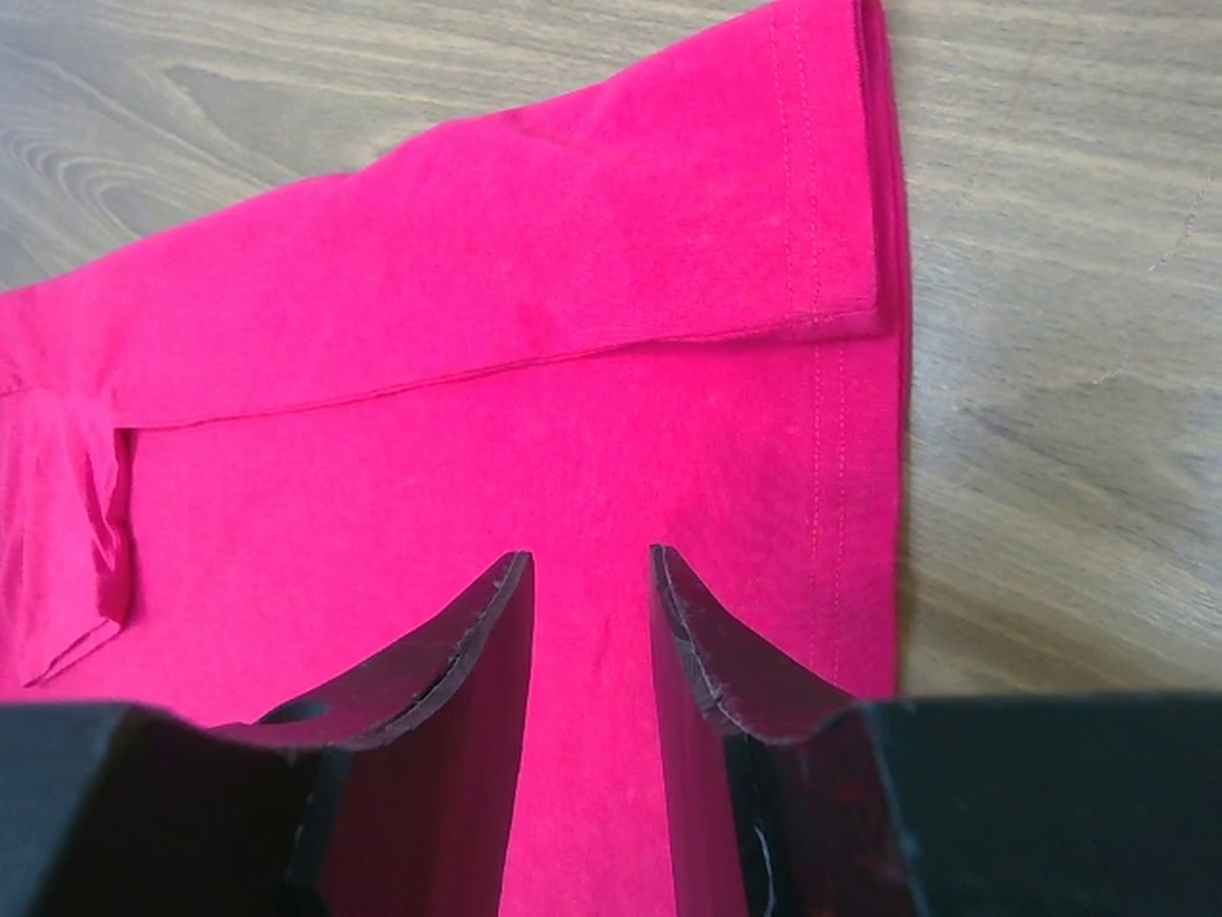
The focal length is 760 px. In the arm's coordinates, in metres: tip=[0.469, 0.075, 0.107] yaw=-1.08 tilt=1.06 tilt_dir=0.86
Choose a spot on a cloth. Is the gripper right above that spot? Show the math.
Cloth: pixel (592, 325)
Going straight down, the gripper lands at: (741, 548)
Gap right in the picture ≈ -0.042 m
Gap up in the picture ≈ 0.067 m
Picture right, in the arm's axes = (cos(yaw), sin(yaw)) = (cos(-1.08), sin(-1.08)) = (0.471, -0.882)
Picture up, in the arm's axes = (-sin(yaw), cos(yaw)) = (0.882, 0.471)
Move = gap right * picture right + gap up * picture up = -0.042 * (0.471, -0.882) + 0.067 * (0.882, 0.471) = (0.039, 0.069) m
Target = tip + move = (0.469, 0.075) + (0.039, 0.069) = (0.508, 0.144) m
Length of the move = sqrt(0.039^2 + 0.069^2) = 0.079 m
Lined up (within 0.02 m)? 0.079 >= 0.02, so no
